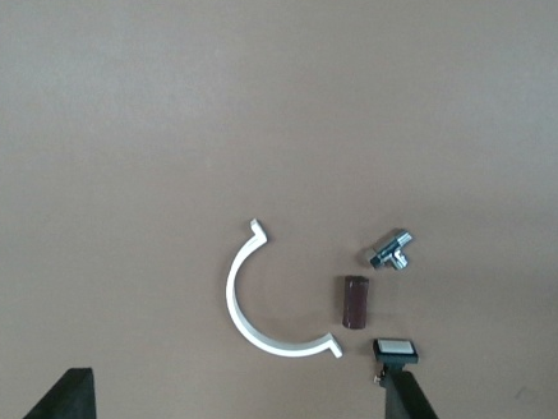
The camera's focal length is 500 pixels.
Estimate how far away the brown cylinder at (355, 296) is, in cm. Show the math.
True span ≈ 6.4 cm
Edges: (354, 329), (356, 276)
Span in pixels = √((356 - 354)² + (329 - 276)²) = 53 px
Distance from the camera = focal length · true span / span in pixels = 500 · 6.4 / 53 = 60.4 cm
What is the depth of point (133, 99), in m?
0.591
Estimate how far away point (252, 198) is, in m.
0.607
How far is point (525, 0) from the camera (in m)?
0.561
